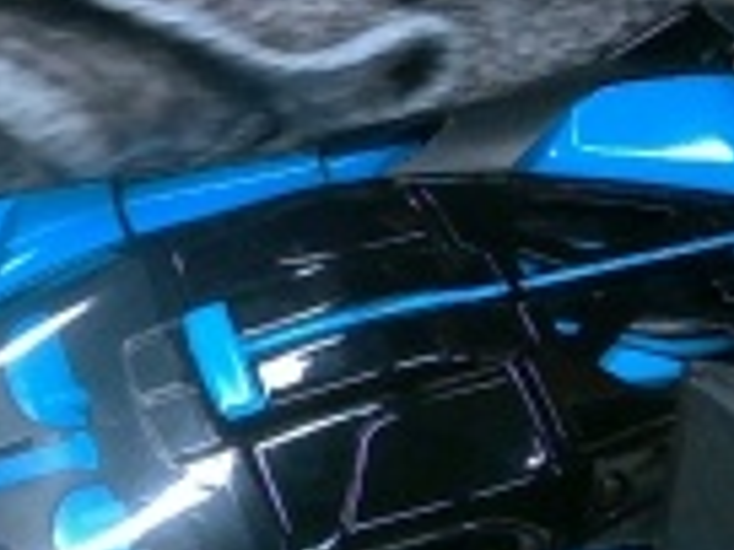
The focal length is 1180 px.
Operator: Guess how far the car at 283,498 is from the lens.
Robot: It's about 100mm away.
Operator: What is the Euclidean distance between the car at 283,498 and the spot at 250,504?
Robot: Estimated: 3mm.
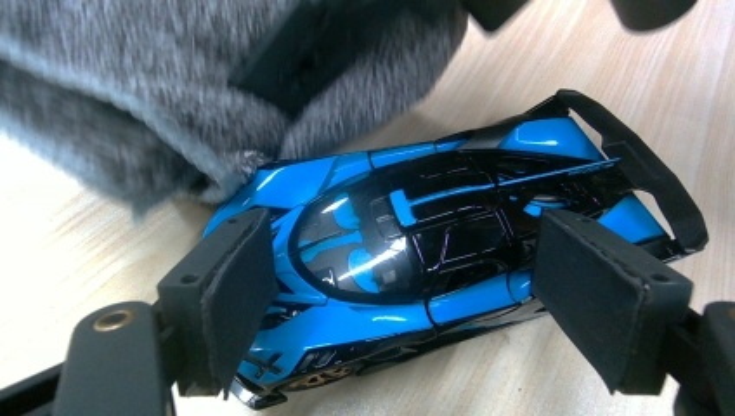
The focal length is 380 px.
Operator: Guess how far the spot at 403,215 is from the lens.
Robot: It's about 102mm away.
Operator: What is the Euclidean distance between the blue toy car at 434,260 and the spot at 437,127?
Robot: Estimated: 87mm.
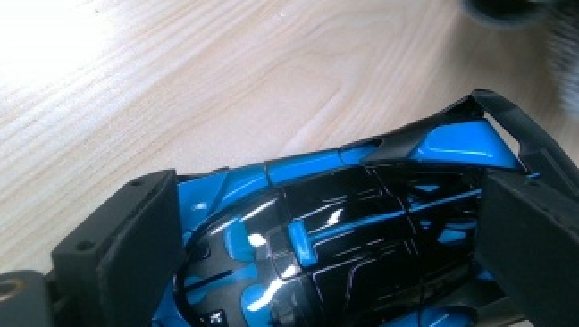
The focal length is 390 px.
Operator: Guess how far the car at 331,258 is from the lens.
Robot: It's about 98mm away.
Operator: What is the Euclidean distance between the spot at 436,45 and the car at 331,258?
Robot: Estimated: 143mm.
